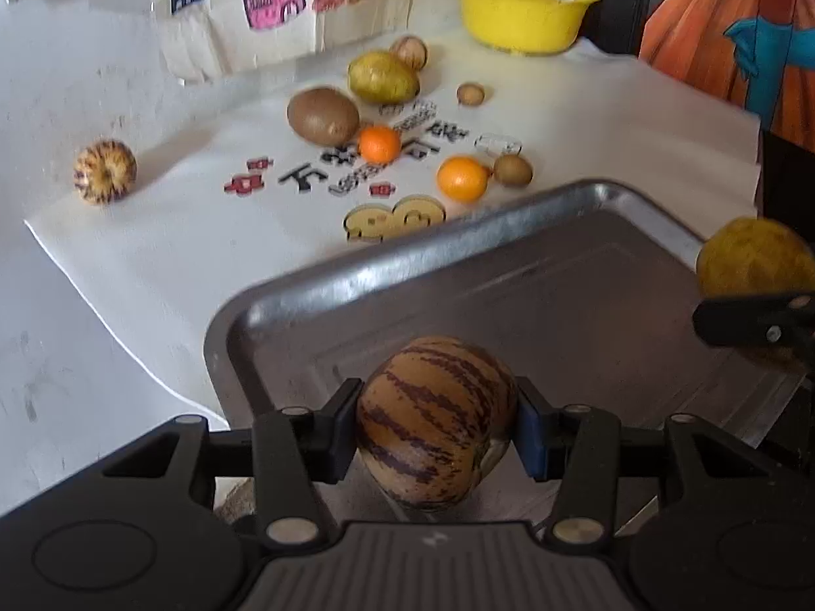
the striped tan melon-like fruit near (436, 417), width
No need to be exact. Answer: roughly 5 cm
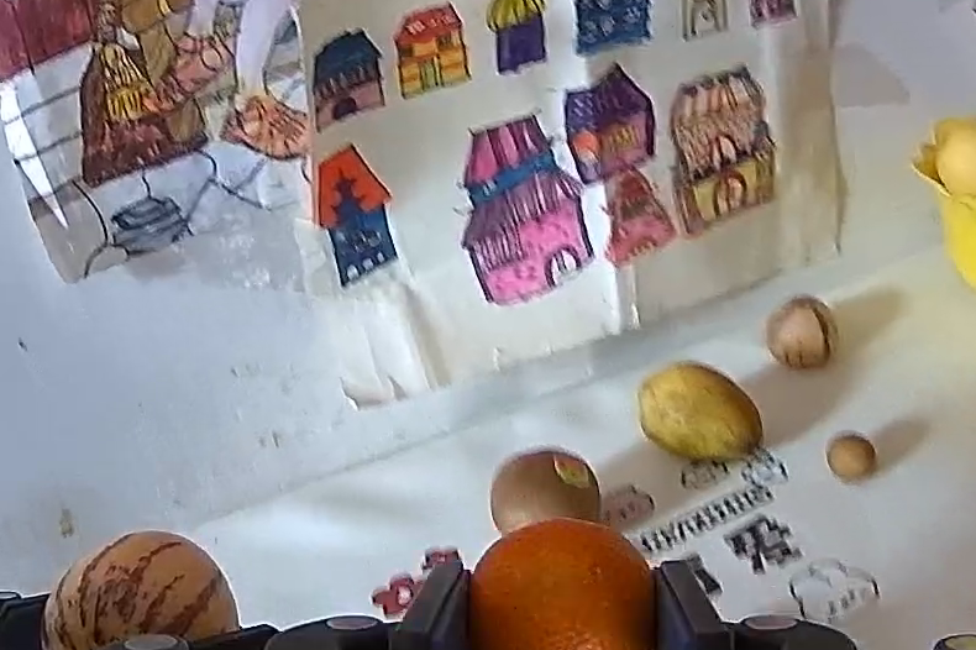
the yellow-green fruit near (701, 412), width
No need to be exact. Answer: roughly 7 cm
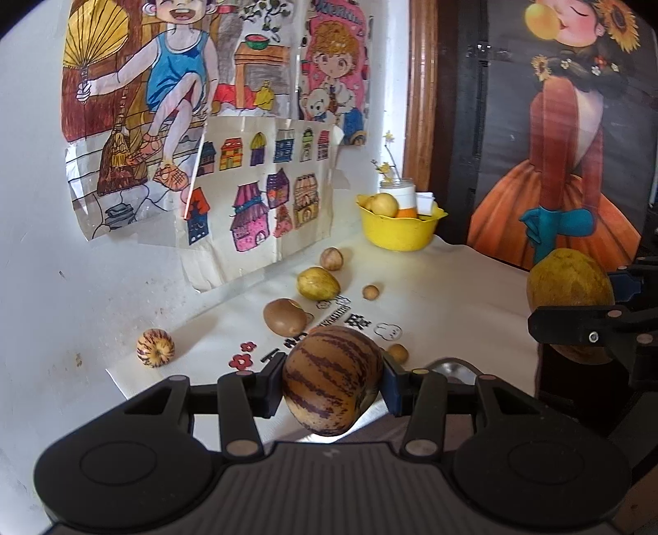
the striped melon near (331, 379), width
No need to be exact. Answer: roughly 5 cm
